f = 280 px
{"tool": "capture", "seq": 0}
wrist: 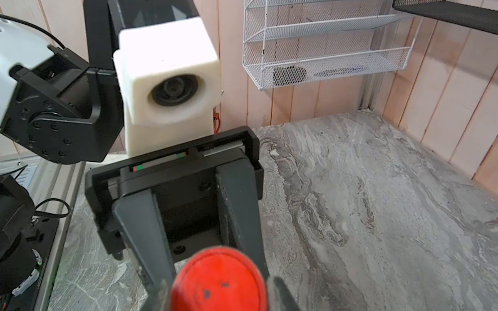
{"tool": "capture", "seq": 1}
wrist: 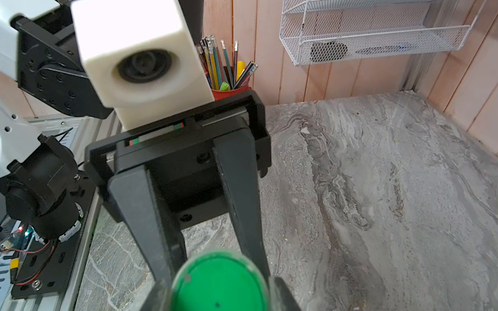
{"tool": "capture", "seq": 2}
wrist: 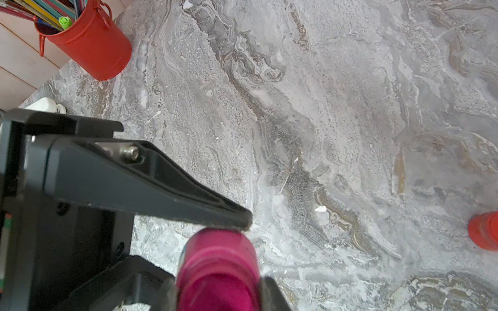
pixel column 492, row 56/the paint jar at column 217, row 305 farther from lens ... pixel column 492, row 56
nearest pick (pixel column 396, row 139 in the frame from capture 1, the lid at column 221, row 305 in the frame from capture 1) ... lid at column 221, row 305 in the frame from capture 1
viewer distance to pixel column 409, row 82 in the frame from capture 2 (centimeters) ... 36.9
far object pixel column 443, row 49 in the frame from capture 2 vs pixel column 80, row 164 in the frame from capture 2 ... pixel column 443, row 49 in the frame from capture 2
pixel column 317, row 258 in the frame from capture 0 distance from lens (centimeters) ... 42.4
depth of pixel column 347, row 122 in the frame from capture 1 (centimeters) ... 62.9
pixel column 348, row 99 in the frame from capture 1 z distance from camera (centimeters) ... 69.6
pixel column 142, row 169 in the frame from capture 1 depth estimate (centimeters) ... 13.1
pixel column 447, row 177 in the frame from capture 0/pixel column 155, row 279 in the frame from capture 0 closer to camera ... pixel column 155, row 279 in the frame from capture 0
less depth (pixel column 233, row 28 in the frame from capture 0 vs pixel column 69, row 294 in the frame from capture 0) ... pixel column 69, row 294 in the frame from capture 0
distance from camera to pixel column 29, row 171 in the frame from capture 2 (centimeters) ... 9.8
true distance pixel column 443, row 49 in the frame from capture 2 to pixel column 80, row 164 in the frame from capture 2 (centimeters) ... 43.1
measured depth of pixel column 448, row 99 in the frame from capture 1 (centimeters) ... 67.3
